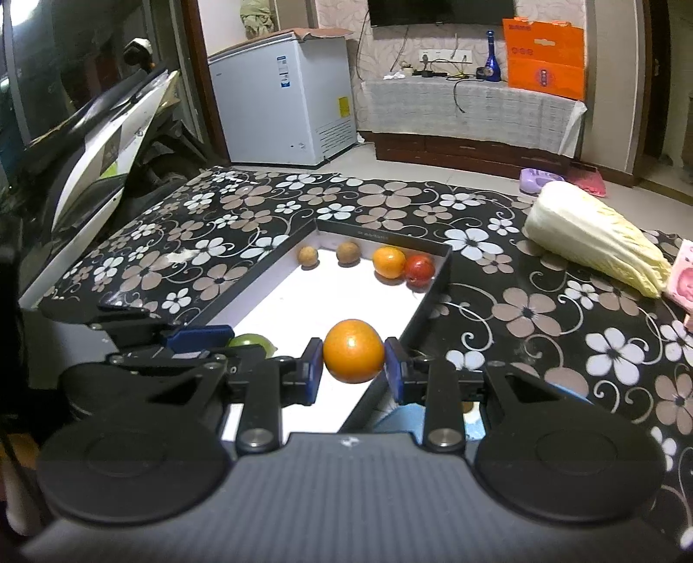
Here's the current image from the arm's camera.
Q1. So how far away from us is the point at (x=421, y=370) in this picture in centimeters?
A1. 9.9

Q2. The point at (x=111, y=144) is how far from the camera in centimeters?
A2. 84.6

Q3. Depth-wise, which is further back, the point at (x=562, y=79) or the point at (x=447, y=51)?
A3. point at (x=447, y=51)

Q4. What is the distance between the camera and the point at (x=228, y=293) in centimeters?
A4. 30.1

Q5. Please determine whether the point at (x=508, y=295) is closer to the camera than the point at (x=387, y=35).
A5. yes

Q6. Compute the norm of the vector from the point at (x=228, y=293) to the point at (x=508, y=295). In centimeters, please.
A6. 28.3

